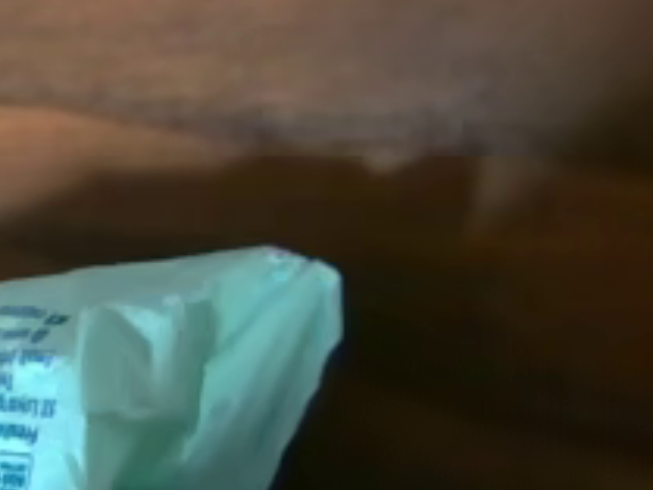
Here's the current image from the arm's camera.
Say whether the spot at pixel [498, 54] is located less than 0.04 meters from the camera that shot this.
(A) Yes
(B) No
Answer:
B
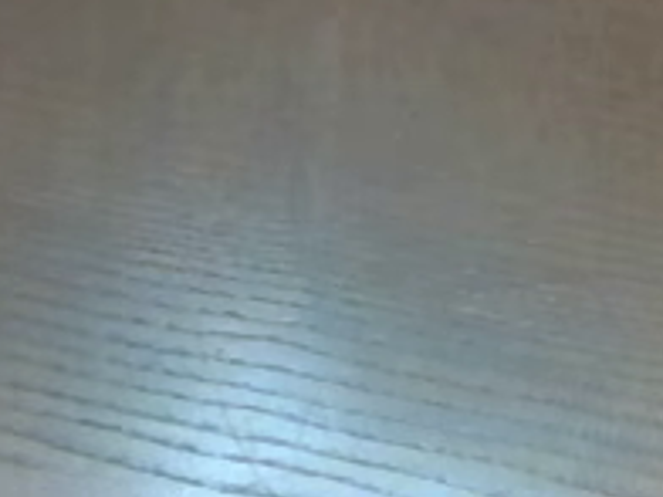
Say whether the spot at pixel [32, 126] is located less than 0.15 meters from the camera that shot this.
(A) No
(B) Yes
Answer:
A
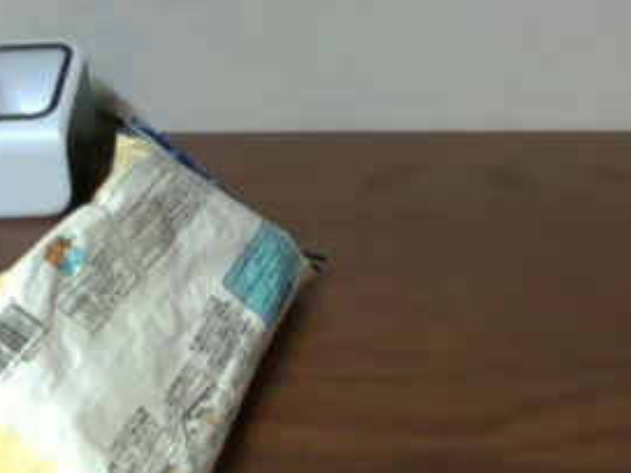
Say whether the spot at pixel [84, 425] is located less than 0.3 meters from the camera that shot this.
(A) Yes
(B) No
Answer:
A
